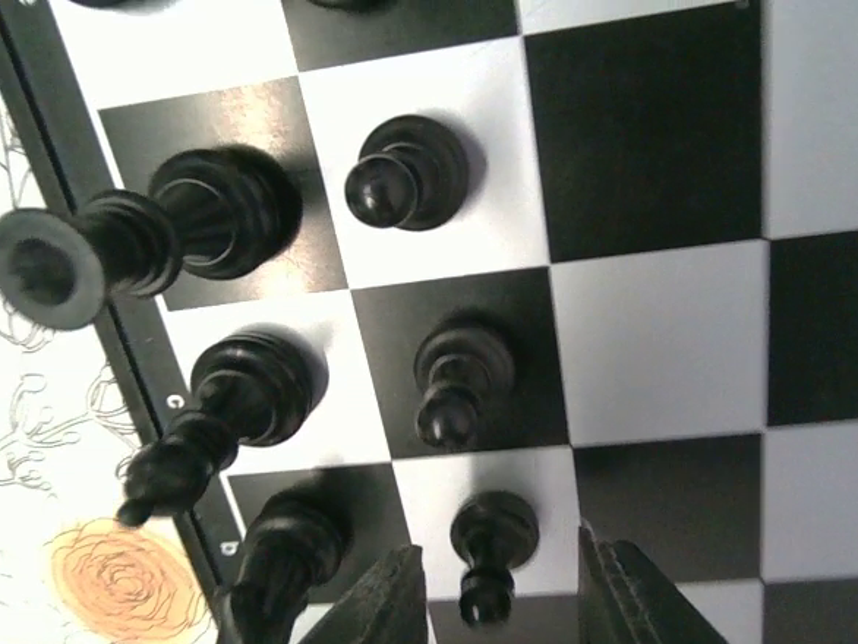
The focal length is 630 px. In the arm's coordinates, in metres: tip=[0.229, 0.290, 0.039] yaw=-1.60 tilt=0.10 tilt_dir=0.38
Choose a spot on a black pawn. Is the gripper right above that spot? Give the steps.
Black pawn: pixel (497, 520)
Where the gripper would land: (517, 536)
Error right in the image ≈ -0.003 m
Error up in the image ≈ 0.001 m
Image right, in the arm's axes = (cos(yaw), sin(yaw)) = (cos(-1.60), sin(-1.60)) = (-0.029, -1.000)
Image up, in the arm's axes = (-sin(yaw), cos(yaw)) = (1.000, -0.029)
Move = error right × image right + error up × image up = -0.003 × (-0.029, -1.000) + 0.001 × (1.000, -0.029) = (0.001, 0.003) m
Goal = tip + move = (0.229, 0.290) + (0.001, 0.003) = (0.230, 0.293) m
Length of the move = √(0.001² + 0.003²) = 0.003 m
Lined up (within 0.02 m)? 0.003 < 0.02, so yes
